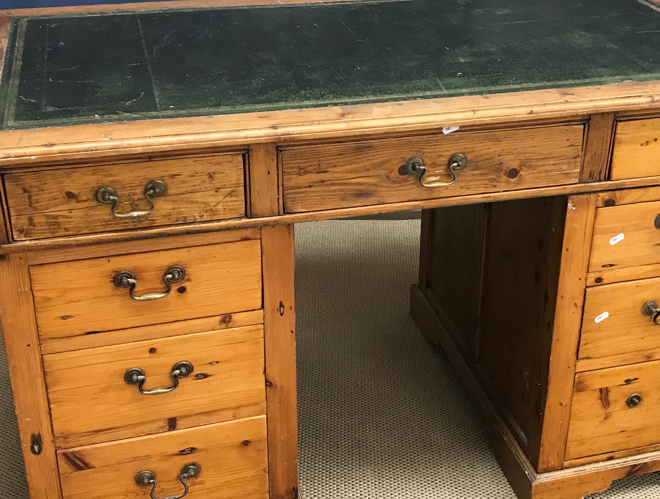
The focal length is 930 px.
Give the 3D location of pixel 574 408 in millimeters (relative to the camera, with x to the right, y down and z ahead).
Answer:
(493, 320, 1838)

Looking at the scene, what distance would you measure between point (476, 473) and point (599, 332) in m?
0.47

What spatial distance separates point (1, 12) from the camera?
201 cm

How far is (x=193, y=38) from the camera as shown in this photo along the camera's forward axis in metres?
1.84

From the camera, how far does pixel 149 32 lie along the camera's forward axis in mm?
1877

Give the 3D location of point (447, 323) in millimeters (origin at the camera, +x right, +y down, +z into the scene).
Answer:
(301, 189, 2366)

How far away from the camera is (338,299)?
106 inches

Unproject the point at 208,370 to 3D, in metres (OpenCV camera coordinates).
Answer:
(-0.21, 0.21, 1.63)

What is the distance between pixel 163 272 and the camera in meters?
1.53

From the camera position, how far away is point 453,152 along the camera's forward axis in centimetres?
154

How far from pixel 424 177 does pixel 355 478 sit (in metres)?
0.79

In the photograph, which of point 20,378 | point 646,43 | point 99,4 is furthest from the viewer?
point 99,4

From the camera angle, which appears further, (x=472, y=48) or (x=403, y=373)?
(x=403, y=373)

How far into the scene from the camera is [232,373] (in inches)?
64.6

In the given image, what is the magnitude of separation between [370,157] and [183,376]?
50cm

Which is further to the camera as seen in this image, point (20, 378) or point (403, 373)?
point (403, 373)

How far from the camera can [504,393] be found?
205 centimetres

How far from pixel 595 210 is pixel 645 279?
0.20m

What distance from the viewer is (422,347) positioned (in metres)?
2.47

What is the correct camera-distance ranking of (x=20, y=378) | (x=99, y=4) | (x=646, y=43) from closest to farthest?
(x=20, y=378), (x=646, y=43), (x=99, y=4)

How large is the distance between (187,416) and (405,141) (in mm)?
620

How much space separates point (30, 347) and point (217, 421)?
355 millimetres

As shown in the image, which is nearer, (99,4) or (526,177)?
(526,177)
